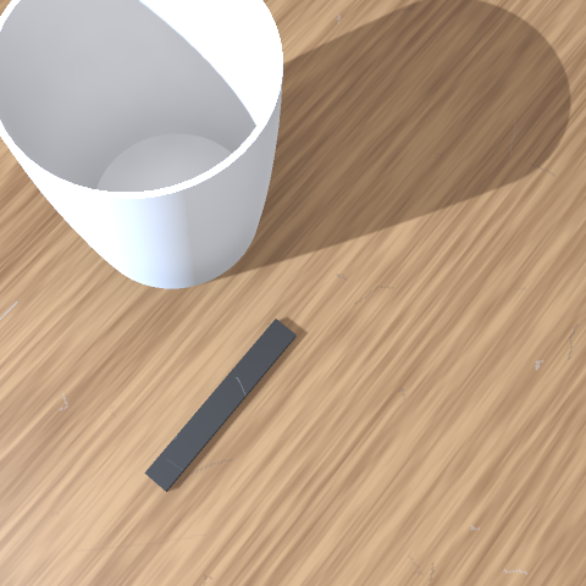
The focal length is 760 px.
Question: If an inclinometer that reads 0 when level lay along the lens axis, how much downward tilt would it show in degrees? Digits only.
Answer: 72

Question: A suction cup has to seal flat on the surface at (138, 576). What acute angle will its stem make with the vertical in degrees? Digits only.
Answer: 0

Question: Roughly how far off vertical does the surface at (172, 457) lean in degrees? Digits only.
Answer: 90

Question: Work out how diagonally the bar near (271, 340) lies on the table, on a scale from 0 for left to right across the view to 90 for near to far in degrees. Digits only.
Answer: 51

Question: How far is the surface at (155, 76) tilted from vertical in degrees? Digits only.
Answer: 5

